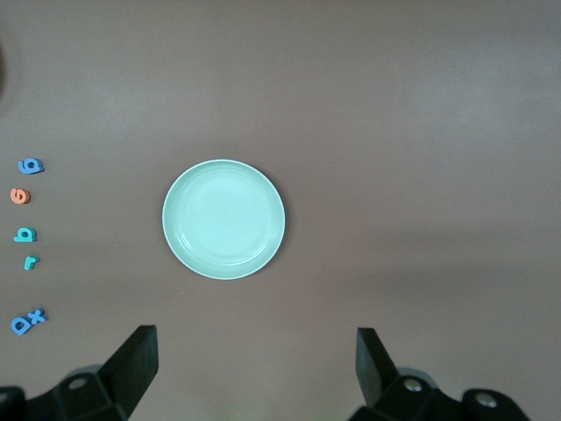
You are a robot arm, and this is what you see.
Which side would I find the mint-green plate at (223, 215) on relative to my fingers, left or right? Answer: Left, that's it.
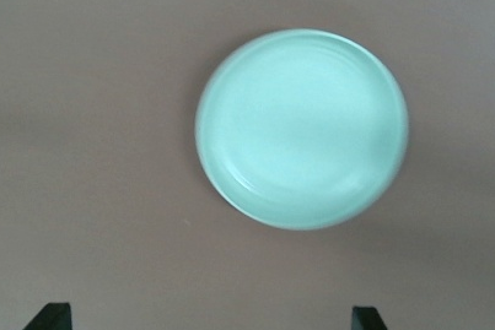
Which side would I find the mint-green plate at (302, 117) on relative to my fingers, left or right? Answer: Right, that's it.
